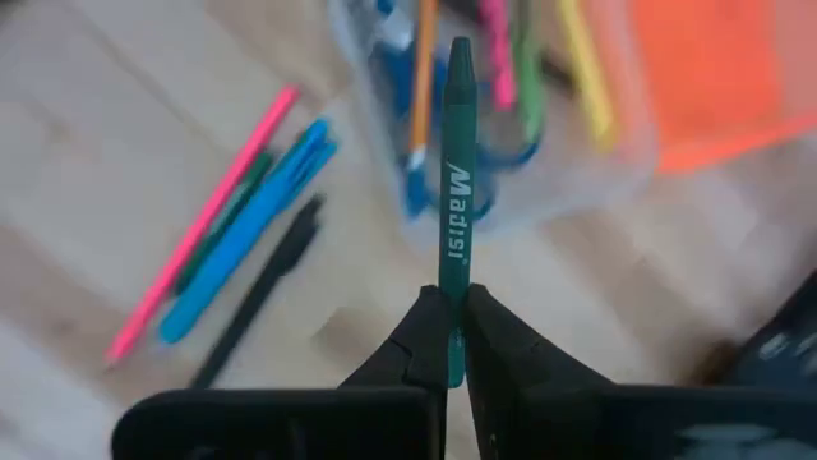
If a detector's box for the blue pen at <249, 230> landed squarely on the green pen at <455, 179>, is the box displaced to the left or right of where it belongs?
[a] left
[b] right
b
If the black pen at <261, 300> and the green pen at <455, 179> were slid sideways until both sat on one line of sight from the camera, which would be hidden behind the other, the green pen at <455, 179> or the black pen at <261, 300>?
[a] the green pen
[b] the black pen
b
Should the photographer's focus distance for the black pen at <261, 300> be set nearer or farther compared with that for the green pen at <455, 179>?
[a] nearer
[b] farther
b
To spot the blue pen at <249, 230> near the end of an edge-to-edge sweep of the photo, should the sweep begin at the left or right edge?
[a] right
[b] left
a
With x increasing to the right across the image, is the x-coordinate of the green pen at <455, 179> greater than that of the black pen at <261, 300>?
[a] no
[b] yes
b
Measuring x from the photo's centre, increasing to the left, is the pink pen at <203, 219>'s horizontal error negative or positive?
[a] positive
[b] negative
a
